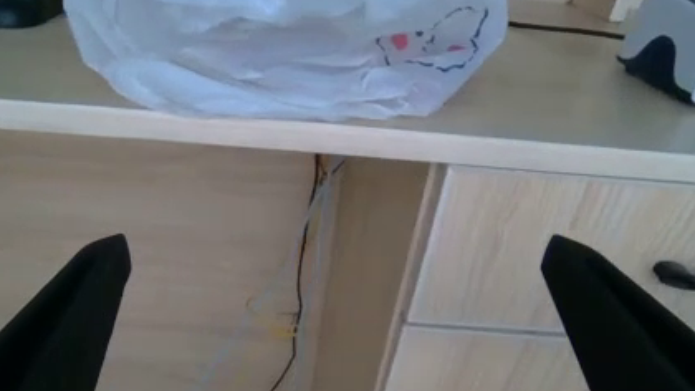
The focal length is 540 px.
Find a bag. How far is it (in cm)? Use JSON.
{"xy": [331, 42], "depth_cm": 26.8}
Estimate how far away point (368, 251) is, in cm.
50.3
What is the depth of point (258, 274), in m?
0.908
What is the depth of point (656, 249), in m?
0.352
